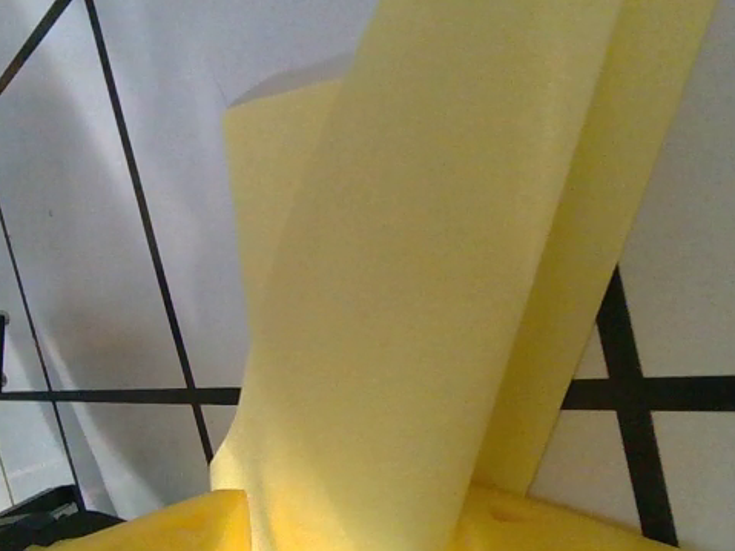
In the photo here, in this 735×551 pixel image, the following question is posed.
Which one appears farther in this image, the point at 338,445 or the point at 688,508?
the point at 338,445

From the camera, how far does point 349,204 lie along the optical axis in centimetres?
8.7

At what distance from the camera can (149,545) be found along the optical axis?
70mm

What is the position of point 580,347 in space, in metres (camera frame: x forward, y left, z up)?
(0.075, -0.026, -0.009)

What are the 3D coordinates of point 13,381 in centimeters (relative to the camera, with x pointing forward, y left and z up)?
(23.5, 14.4, -4.3)

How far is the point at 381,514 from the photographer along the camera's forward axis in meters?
0.093

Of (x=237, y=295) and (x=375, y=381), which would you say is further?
(x=237, y=295)

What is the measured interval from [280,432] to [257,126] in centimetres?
5.5

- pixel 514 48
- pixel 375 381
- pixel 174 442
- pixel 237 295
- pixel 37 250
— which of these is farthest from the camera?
pixel 37 250

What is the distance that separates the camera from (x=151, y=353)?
150 millimetres

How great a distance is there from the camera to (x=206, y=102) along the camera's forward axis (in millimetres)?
114

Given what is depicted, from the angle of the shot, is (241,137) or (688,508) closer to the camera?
(688,508)

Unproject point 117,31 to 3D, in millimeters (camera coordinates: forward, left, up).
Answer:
(130, 55, 53)

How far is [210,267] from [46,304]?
0.101m

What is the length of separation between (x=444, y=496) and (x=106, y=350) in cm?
11.9

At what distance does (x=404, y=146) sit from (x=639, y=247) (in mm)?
31

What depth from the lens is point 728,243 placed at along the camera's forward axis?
0.063 metres

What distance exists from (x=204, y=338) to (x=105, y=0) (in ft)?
0.254

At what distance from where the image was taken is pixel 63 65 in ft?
0.493

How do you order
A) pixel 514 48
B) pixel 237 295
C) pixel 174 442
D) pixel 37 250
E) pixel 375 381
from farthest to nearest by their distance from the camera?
1. pixel 37 250
2. pixel 174 442
3. pixel 237 295
4. pixel 375 381
5. pixel 514 48

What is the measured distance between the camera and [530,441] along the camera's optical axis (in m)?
0.081

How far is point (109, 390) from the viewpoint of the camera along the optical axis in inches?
6.77
